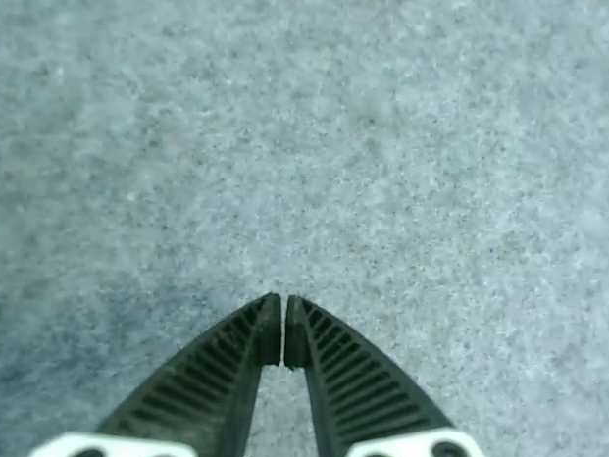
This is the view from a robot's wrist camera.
So which is further, the point at 415,20 or the point at 253,265?
The point at 415,20.

Checking: how far is the point at 186,371 from my camera right now?
9.4 centimeters.

What distance separates the point at 82,40 from the camera?
17.4 centimeters.

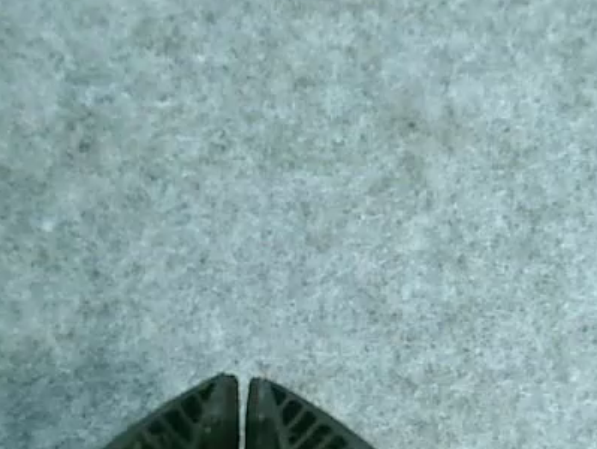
So which is further, the point at 183,380 or the point at 220,78?
The point at 220,78.

Checking: how far is the point at 5,386 from my camera right now?
14.9 centimeters.

What distance separates the point at 71,124 from the camera?
17.1 centimeters.

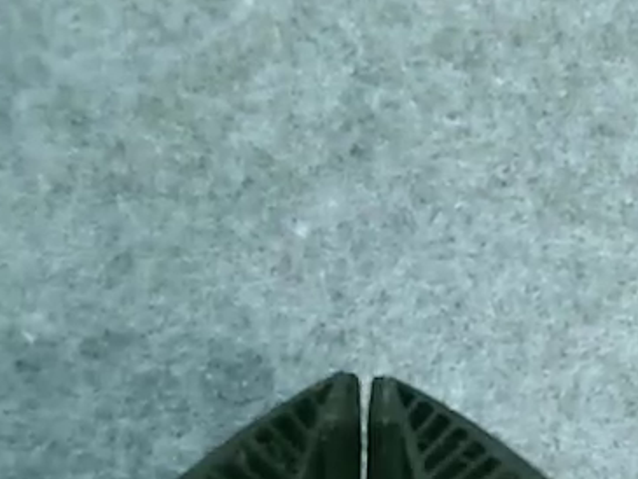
Checking: how far is the point at 238,404 from my camera right now?
15.0 centimeters.

What distance separates the point at 469,233 from the camera?
16.1 centimeters.

